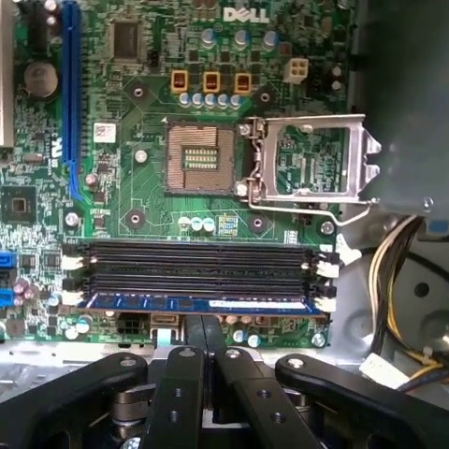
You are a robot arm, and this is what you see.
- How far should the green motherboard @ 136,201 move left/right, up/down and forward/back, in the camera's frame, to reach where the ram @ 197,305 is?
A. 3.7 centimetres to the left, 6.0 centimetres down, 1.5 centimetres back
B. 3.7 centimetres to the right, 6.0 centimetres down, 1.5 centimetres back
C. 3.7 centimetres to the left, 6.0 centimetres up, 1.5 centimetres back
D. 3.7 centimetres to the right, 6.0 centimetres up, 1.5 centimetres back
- B.
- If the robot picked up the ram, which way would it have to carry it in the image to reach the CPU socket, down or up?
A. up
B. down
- A.
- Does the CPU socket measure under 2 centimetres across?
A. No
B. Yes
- A.
